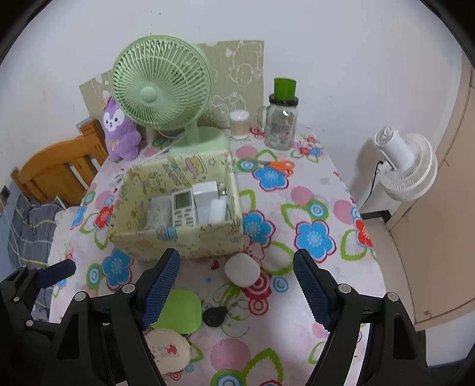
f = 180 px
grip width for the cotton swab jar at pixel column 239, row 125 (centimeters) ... 5.4
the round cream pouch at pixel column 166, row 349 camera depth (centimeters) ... 18.6
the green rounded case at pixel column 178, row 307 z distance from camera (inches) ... 9.2
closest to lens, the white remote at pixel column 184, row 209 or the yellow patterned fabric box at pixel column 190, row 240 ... yellow patterned fabric box
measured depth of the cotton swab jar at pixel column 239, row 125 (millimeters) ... 468
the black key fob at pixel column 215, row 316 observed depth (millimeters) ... 230
